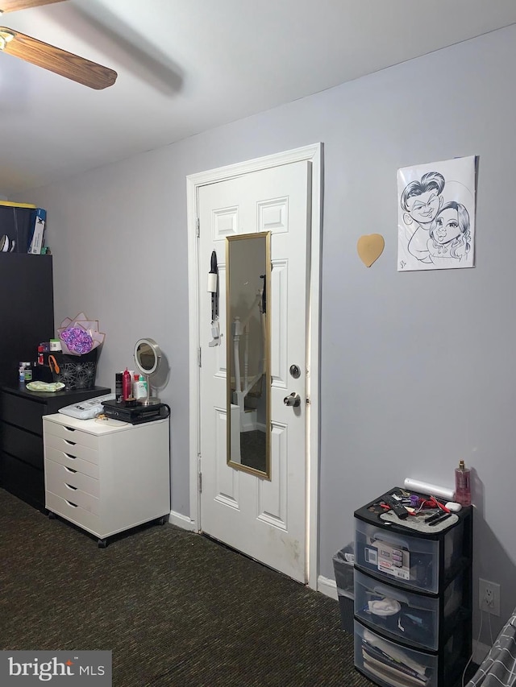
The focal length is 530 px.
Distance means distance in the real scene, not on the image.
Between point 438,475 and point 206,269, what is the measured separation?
5.49 feet

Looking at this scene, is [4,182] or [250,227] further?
[4,182]

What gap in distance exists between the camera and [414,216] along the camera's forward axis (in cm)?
215

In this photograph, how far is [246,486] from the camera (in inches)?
114

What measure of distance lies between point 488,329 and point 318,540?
131 centimetres

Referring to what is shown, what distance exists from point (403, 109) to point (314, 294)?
0.88 metres

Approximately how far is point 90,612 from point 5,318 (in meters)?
2.51

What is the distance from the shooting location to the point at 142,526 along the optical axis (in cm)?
327

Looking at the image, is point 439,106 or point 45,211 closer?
point 439,106

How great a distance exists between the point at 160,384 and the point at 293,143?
171 cm

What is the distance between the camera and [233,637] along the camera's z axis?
7.27 feet

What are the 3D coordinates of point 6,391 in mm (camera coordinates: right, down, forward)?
(-1827, 351, 3809)

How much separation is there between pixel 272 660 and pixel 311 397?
1.12 metres

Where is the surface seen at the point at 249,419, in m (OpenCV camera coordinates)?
(-0.05, 0.41, 2.86)

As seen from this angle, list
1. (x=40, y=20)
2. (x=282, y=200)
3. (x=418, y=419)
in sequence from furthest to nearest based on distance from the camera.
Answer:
(x=282, y=200)
(x=418, y=419)
(x=40, y=20)

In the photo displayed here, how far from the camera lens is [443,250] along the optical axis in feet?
6.81

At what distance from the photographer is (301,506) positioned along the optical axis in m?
2.62

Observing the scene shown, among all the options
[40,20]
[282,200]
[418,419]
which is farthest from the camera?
[282,200]

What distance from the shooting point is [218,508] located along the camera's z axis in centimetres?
306

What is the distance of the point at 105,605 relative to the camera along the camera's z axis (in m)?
2.45

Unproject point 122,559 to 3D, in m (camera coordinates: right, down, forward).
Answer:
(-0.74, 1.19, 2.88)

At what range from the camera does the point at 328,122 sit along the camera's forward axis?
2.43 metres

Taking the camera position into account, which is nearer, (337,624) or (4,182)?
(337,624)
